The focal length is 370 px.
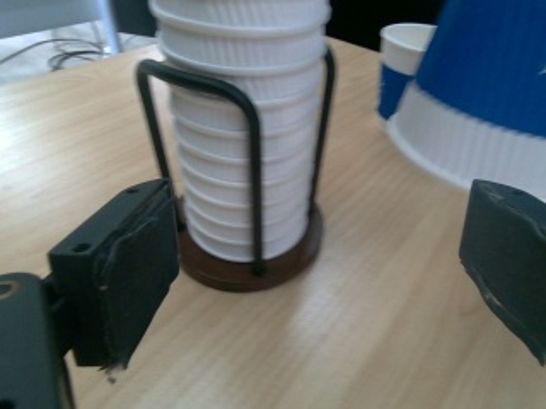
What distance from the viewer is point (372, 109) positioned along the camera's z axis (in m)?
0.41

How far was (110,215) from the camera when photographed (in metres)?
0.08

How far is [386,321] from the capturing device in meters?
0.22

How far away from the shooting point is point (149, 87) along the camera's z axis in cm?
17.8

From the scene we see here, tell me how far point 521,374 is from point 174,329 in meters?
0.19

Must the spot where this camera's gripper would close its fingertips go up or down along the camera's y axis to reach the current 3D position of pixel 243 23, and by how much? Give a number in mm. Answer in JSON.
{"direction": "up", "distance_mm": 63}

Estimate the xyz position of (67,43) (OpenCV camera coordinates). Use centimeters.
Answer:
(-115.5, -91.0, 215.3)

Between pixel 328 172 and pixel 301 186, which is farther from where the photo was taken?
pixel 328 172

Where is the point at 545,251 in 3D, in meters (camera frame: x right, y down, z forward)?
(0.052, 0.009, 0.066)

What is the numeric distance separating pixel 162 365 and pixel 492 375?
0.577 feet

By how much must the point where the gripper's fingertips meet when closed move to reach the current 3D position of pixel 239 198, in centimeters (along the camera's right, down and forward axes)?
(-2.9, 0.1, 8.9)

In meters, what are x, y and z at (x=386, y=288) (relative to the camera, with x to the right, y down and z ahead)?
(0.073, 0.054, 0.233)

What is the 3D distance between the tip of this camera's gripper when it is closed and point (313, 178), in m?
0.14

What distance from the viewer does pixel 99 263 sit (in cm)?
7.1

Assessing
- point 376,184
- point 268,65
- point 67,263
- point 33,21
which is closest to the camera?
point 67,263

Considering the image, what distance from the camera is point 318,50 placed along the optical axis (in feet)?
0.55

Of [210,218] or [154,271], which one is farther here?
[210,218]

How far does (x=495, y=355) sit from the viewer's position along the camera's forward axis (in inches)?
7.90

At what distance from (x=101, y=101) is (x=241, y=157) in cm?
29.3

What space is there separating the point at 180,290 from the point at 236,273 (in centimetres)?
3.6

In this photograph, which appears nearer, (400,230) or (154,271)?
(154,271)

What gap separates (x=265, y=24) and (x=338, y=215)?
17.0 centimetres

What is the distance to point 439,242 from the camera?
0.26m

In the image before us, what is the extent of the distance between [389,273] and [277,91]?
14.6 centimetres

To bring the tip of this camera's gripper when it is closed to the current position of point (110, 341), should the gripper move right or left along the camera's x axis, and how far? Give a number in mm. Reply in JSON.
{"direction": "left", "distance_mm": 44}

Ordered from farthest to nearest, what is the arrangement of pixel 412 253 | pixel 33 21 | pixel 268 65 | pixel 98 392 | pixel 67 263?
pixel 33 21, pixel 412 253, pixel 98 392, pixel 268 65, pixel 67 263

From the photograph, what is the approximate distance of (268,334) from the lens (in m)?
0.21
